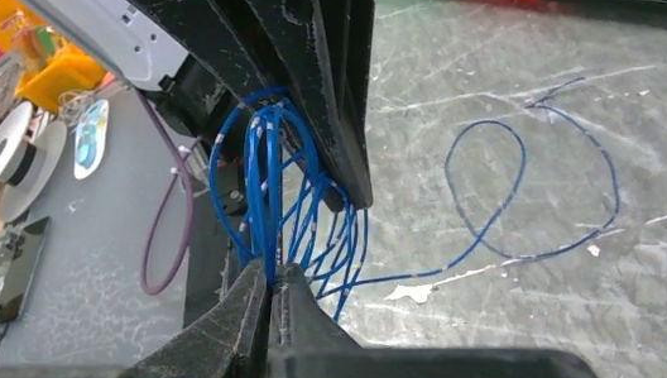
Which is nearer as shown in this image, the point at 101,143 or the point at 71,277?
the point at 71,277

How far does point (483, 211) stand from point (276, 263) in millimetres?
322

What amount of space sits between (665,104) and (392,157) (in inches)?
8.42

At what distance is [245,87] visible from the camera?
166 millimetres

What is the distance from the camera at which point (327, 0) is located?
0.592 ft

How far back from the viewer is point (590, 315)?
0.357m

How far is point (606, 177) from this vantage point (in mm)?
397

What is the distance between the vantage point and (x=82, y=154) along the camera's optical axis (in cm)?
83.5

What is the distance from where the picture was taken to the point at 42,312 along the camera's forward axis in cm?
69.2

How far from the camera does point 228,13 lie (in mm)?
149

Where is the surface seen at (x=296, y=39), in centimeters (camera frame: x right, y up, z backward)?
(-1.1, 4.2, -15.4)

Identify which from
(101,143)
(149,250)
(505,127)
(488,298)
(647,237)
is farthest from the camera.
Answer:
(101,143)

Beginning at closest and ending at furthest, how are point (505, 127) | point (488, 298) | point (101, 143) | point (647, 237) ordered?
point (647, 237) < point (488, 298) < point (505, 127) < point (101, 143)

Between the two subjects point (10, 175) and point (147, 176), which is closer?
point (147, 176)

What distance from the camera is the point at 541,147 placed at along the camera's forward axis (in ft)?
1.433

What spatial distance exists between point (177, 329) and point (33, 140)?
631 mm

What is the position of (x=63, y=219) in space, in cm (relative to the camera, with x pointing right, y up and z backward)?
(-40.0, -4.5, -78.4)

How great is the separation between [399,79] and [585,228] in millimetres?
244

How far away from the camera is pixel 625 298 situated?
1.152 ft

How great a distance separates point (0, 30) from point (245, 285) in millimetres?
1021

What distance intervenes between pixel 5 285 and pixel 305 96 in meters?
0.796

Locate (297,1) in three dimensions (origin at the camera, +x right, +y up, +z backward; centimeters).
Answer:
(-1.0, 5.0, -14.7)

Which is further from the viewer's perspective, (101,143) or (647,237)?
(101,143)
